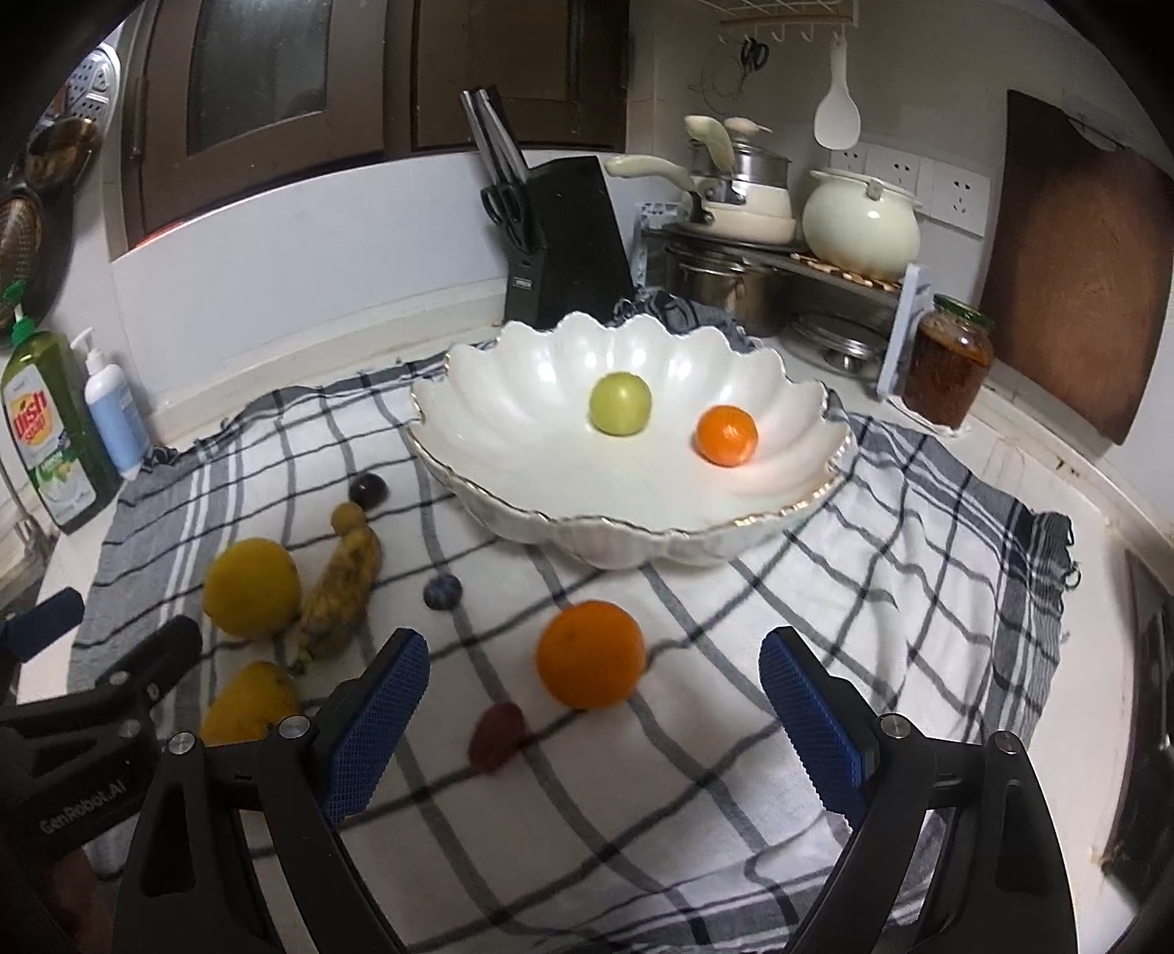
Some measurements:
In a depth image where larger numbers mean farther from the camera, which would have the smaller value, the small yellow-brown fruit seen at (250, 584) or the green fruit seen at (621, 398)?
the small yellow-brown fruit

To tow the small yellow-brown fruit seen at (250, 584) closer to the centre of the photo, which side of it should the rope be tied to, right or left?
right

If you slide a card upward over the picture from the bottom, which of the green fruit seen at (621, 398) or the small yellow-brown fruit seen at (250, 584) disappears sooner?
the small yellow-brown fruit

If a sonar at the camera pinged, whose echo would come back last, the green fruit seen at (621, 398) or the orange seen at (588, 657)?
the green fruit

